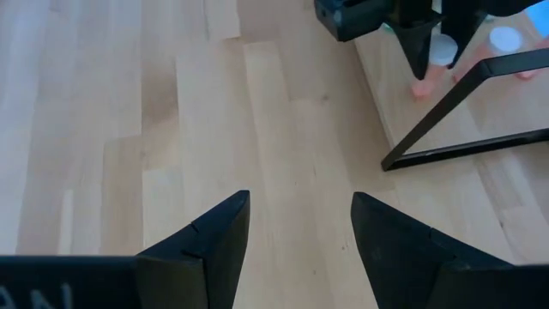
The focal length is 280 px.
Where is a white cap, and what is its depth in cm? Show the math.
Position in the image: (443, 51)
Endpoints: (441, 65), (445, 34)
Span in pixels = √((445 - 441)² + (65 - 34)²) = 31 px
Physical span ≈ 2.6 cm
Depth = focal length × physical span / span in pixels = 280 × 2.6 / 31 = 23.5 cm
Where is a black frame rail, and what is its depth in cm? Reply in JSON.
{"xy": [508, 64], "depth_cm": 14.4}
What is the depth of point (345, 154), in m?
0.320
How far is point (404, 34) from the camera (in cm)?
20.1
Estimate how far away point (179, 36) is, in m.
0.389
